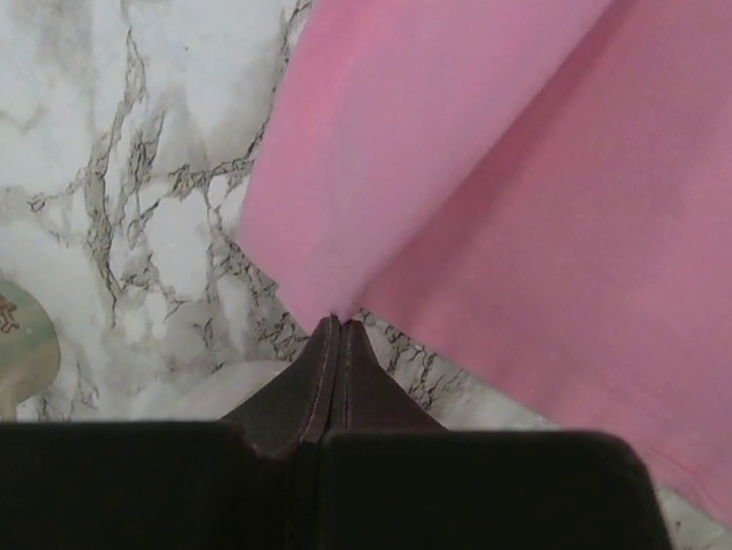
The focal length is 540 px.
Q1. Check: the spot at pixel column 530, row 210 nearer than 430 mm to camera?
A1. Yes

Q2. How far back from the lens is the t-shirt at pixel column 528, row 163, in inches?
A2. About 8.3 in

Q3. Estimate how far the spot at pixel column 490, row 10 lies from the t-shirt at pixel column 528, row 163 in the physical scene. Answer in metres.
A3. About 0.059 m

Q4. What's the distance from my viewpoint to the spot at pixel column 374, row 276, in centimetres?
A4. About 24.4 cm

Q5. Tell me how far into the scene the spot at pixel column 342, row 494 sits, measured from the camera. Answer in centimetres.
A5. About 3.2 cm

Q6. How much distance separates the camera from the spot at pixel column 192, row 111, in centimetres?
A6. About 25.3 cm

